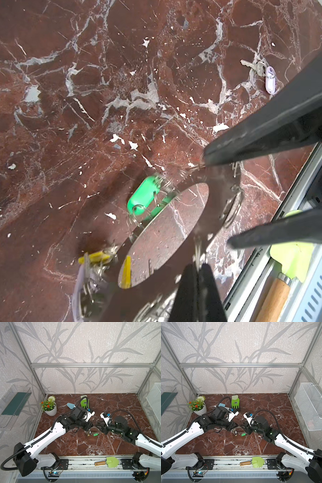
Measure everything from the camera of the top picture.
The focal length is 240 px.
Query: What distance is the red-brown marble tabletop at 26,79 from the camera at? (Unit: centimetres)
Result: 29.3
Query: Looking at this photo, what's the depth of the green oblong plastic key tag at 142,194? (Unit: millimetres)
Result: 299
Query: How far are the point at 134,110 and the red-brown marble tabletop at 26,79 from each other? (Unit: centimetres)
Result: 12.4
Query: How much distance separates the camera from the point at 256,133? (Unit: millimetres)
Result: 95
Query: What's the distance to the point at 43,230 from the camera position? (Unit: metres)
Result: 0.278
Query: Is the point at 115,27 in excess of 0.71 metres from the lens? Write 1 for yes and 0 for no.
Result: 0
